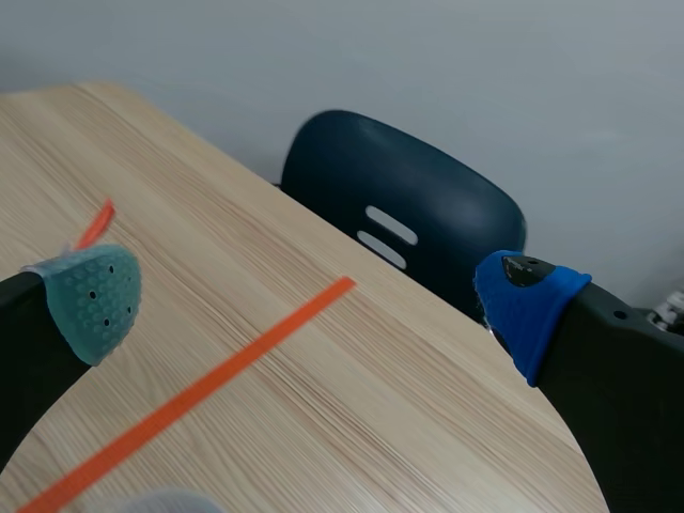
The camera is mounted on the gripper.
farther object (the point at <291, 200> | the point at <177, 31>):
The point at <177, 31>.
viewer distance to the point at <159, 370>:
0.39 m.
range to the point at <555, 472>:
0.39 m.
distance from camera to the point at <343, 226>:
0.79 m.
the point at <299, 184> or the point at <271, 484> farther away:
The point at <299, 184>.
Distance (the point at <291, 200>, the point at <299, 184>):
0.15 m.
